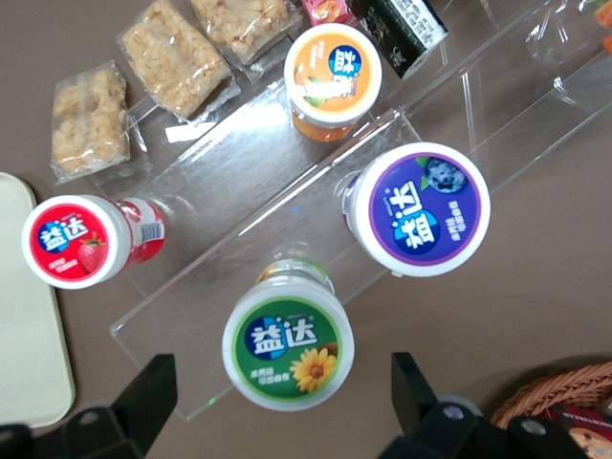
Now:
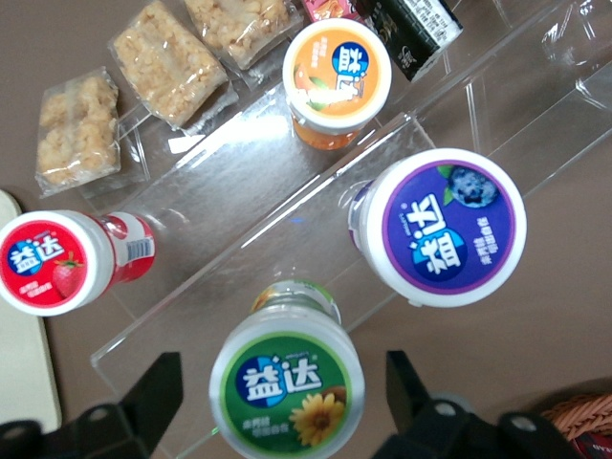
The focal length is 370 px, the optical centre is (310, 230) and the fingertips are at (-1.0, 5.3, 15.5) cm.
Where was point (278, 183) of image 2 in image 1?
[279, 172]
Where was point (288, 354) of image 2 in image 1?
[289, 315]
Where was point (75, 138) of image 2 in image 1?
[87, 128]
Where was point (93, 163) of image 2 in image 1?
[105, 153]
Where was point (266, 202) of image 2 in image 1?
[267, 189]
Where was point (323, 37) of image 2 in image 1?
[321, 41]
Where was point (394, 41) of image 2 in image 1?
[386, 42]
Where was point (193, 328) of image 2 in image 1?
[203, 301]
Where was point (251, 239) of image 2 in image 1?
[254, 223]
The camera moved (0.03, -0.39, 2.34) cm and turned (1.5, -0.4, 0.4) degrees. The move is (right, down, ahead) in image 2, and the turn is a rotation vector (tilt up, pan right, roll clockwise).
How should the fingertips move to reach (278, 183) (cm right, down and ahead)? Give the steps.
Match in image 1: (279, 172)
Lens distortion: small
With the camera's turn undone = (279, 172) rotated by (-1.5, 0.4, -0.4) degrees = (281, 182)
Disparity in x = 281 - 278 = 3 px, too small to triangulate
Depth by eye: about 35.2 cm
Right of the camera = (x - centre x) * depth / focal length = (278 - 310) * 35.2 / 370 = -3.0 cm
Down from the camera = (y - centre y) * depth / focal length = (183 - 230) * 35.2 / 370 = -4.5 cm
From the fingertips = (right, down, depth) - fingertips = (-3.0, -4.5, 35.2) - (-1.0, 5.3, 15.5) = (-2.0, -9.8, 19.7) cm
Would closing now pinch that exact spot? no
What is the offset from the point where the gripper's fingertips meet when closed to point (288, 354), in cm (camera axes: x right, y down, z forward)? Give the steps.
Match in image 1: (289, 315)
Lens distortion: small
With the camera's turn undone = (289, 315) rotated by (-1.5, 0.4, -0.4) degrees = (292, 325)
Disparity in y = 325 - 354 = -29 px
Pixels from centre = 325 - 230 = 95 px
Depth = (focal length * move down - pixels from centre * move ahead) / disparity = (370 * (-0.39) - 95 * 2.34) / (-29) = (-144.3 - 222.3) / (-29) = -366.6 / (-29) = 12.6 cm
Right of the camera = (x - centre x) * depth / focal length = (288 - 310) * 12.6 / 370 = -0.7 cm
Down from the camera = (y - centre y) * depth / focal length = (354 - 230) * 12.6 / 370 = 4.2 cm
From the fingertips = (right, down, depth) - fingertips = (-0.7, 4.2, 12.6) - (-1.0, 5.3, 15.5) = (0.3, -1.1, -2.9) cm
Would closing now pinch that exact spot? maybe
